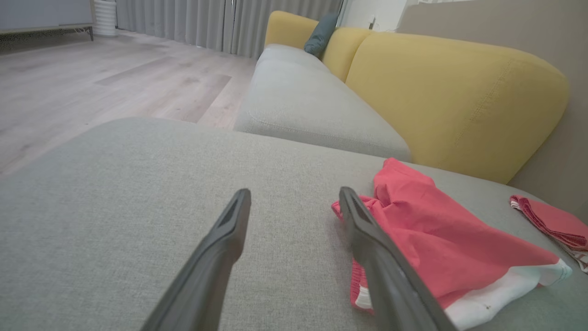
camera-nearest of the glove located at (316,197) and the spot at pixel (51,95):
Can't see any glove
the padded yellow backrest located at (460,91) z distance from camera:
63 centimeters
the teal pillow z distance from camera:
223 centimeters
